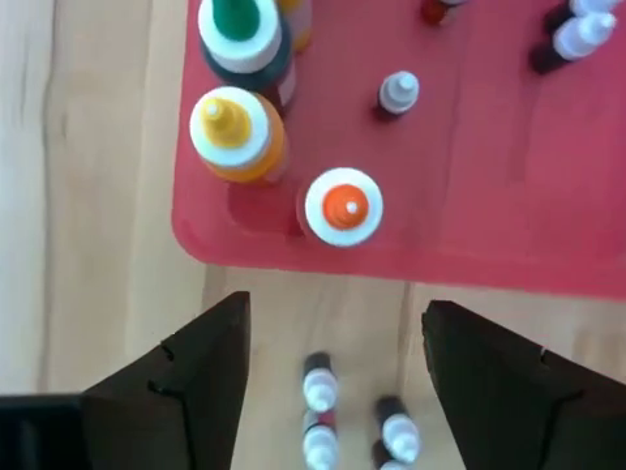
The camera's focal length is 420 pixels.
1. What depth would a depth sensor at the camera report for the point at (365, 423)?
9.9 in or so.
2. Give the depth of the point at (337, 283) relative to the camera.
It's about 9.6 in away.
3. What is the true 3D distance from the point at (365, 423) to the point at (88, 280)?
Around 7.3 in, point to point.
